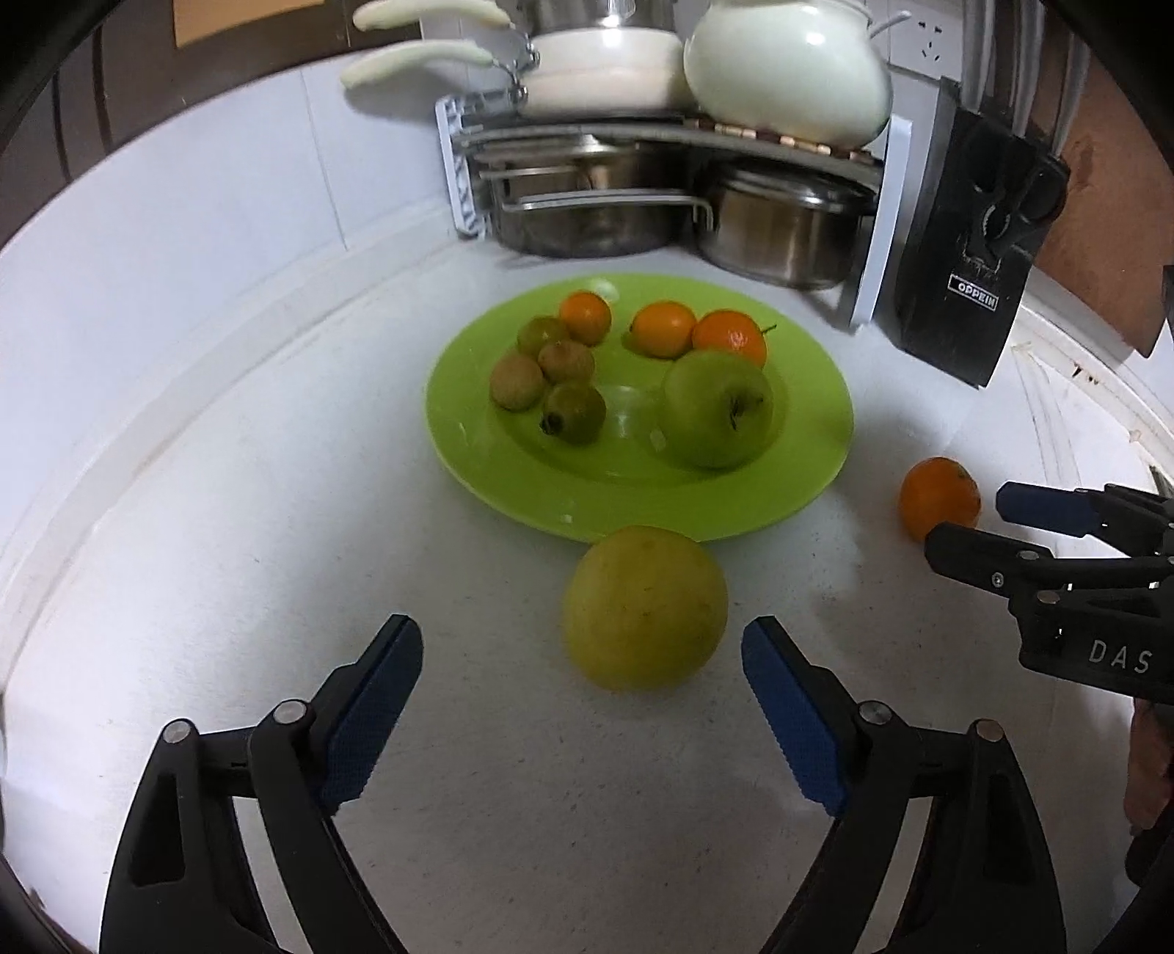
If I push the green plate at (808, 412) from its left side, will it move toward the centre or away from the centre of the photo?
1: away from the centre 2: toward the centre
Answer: 1
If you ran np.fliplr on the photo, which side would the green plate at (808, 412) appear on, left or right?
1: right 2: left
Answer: 2
